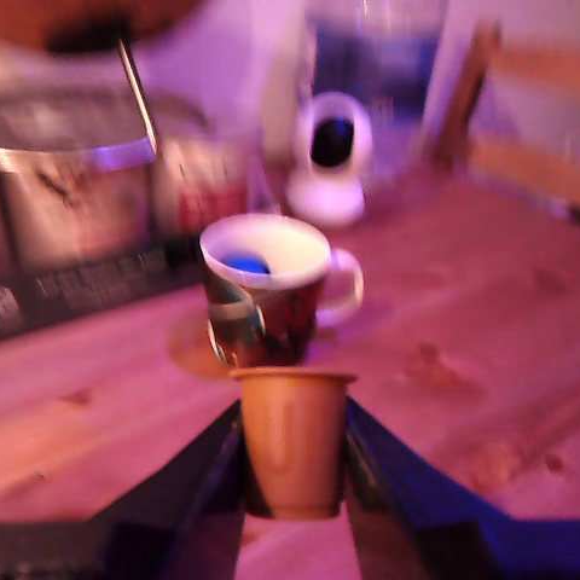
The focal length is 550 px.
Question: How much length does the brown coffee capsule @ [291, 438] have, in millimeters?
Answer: around 28 millimeters

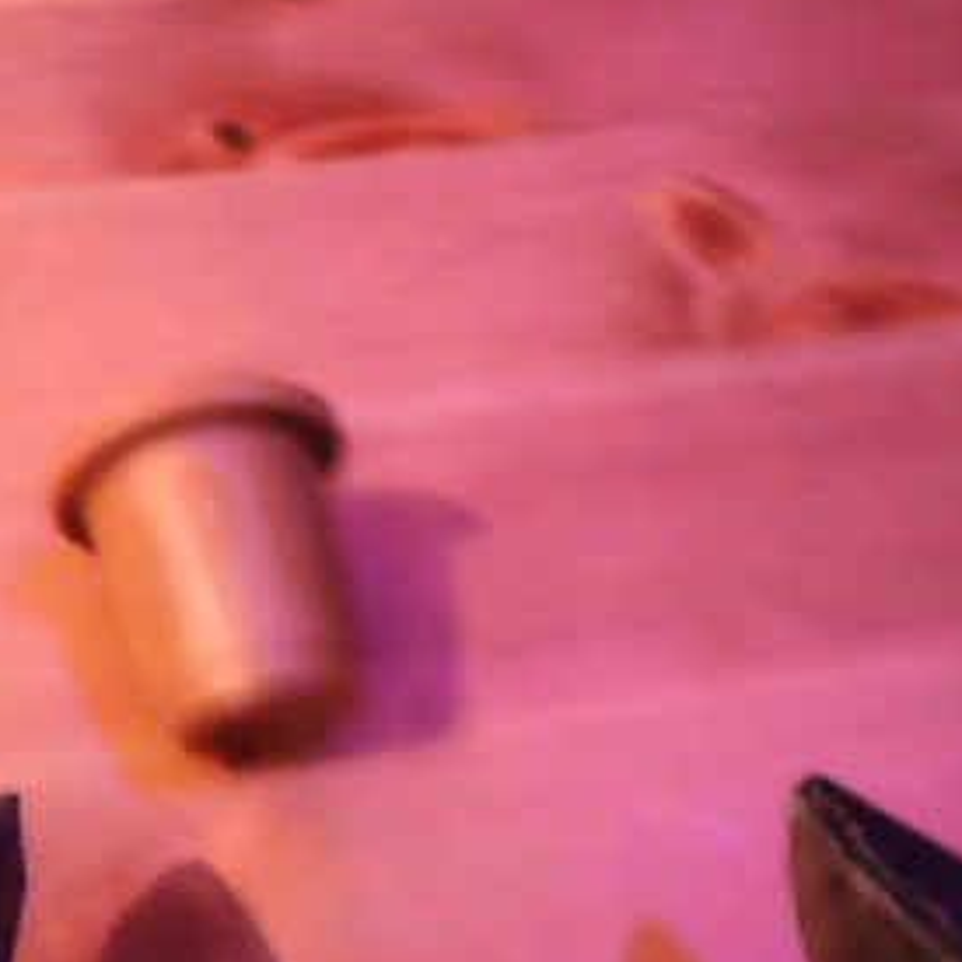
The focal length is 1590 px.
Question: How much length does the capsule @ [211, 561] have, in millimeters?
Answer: around 38 millimeters

